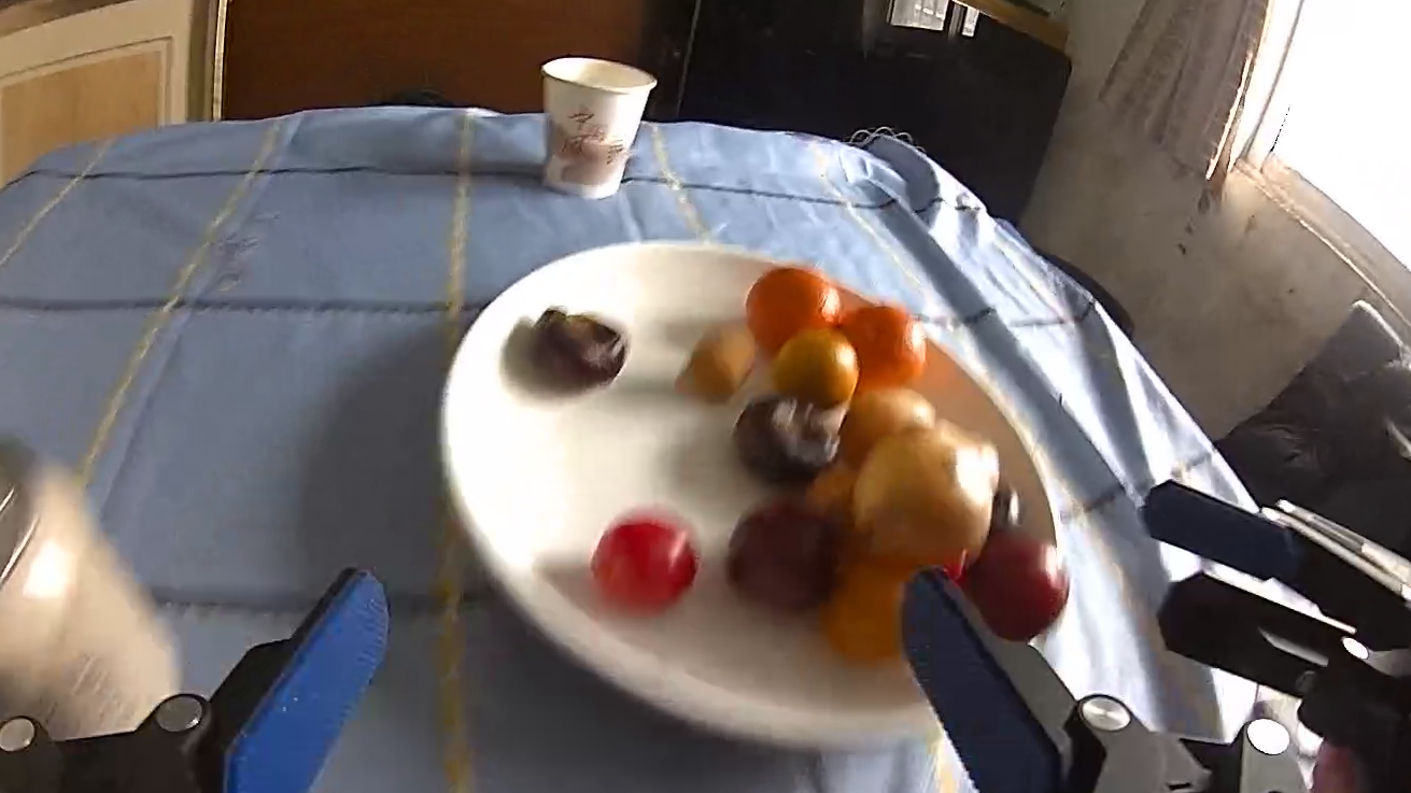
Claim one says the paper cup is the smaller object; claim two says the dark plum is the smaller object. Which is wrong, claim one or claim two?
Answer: Claim one
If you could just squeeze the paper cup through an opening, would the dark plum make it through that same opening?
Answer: Yes
